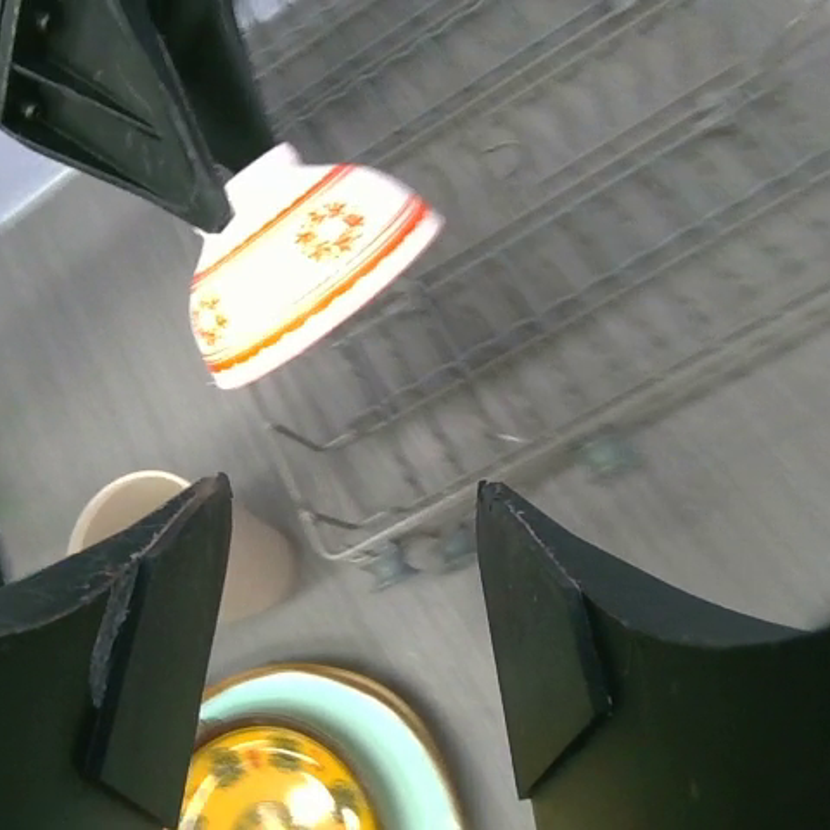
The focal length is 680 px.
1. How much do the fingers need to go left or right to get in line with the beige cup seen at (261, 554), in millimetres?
Left: 58 millimetres
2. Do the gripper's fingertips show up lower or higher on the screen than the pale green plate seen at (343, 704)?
Higher
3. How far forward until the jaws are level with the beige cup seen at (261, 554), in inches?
4.5 inches
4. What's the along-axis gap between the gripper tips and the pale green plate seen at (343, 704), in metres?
0.038 metres
